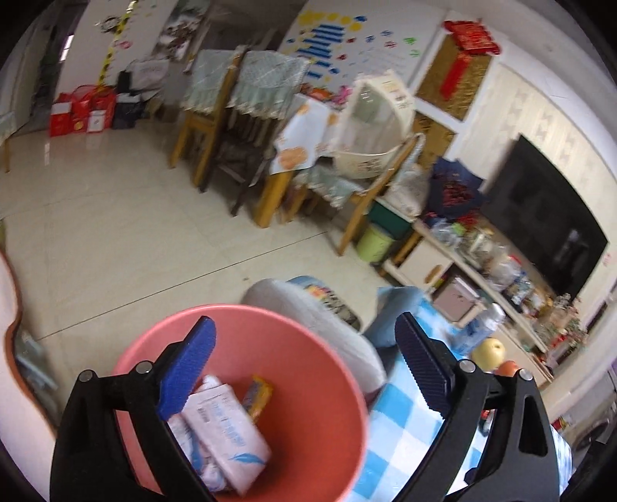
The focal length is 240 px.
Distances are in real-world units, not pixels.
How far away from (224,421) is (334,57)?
7.894 feet

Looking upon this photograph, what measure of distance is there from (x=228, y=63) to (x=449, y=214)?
1593 mm

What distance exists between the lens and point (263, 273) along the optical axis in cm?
108.3

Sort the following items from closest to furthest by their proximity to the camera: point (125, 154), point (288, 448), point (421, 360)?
point (421, 360), point (288, 448), point (125, 154)

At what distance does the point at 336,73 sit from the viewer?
64.12 inches

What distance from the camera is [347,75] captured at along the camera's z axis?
5.211 feet

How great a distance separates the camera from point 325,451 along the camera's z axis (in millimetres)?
176

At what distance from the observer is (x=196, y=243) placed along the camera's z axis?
1030 millimetres

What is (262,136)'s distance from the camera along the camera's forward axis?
111.4cm

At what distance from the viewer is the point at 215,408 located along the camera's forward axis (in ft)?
0.672

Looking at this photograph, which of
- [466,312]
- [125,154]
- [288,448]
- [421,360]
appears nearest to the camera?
[421,360]

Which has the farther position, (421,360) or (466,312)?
(466,312)

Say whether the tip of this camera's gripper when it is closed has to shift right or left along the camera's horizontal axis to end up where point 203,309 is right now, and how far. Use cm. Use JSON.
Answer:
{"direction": "left", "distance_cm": 9.0}

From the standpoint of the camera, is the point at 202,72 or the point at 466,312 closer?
the point at 202,72

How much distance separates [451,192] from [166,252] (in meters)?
1.571

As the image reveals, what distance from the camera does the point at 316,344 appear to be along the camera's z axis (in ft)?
0.739

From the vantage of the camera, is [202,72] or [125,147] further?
[125,147]

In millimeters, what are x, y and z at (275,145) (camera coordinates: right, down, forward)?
(-135, -500, 1029)

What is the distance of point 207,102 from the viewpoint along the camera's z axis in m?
1.094

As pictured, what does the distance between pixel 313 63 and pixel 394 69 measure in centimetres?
78.7

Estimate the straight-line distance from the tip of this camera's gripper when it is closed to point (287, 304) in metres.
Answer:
0.208

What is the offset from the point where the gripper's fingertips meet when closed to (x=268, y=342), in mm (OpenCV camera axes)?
(-38, 63, 110)

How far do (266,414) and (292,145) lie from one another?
3.625 feet

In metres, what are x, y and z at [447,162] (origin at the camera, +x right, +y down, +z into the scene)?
(0.959, -0.596, 1.292)

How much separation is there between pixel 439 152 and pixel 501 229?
70.2 centimetres

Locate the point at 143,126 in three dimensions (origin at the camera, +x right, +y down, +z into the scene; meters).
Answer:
(-1.919, -1.495, 2.028)

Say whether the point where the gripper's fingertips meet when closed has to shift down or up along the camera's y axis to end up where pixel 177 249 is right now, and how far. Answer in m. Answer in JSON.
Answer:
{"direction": "up", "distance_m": 0.047}
